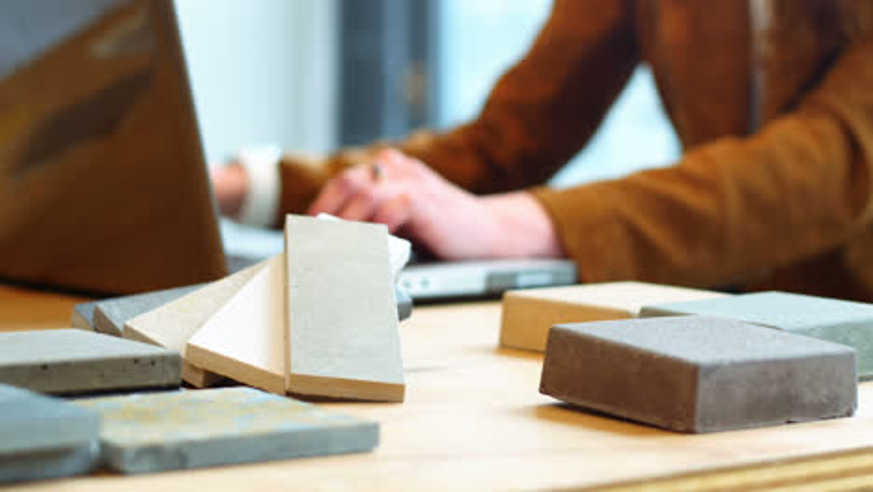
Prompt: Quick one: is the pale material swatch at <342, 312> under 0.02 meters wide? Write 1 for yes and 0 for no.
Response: 0

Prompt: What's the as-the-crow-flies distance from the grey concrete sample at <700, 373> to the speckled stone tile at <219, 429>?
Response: 0.179 meters

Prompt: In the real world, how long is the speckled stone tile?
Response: 0.105 meters

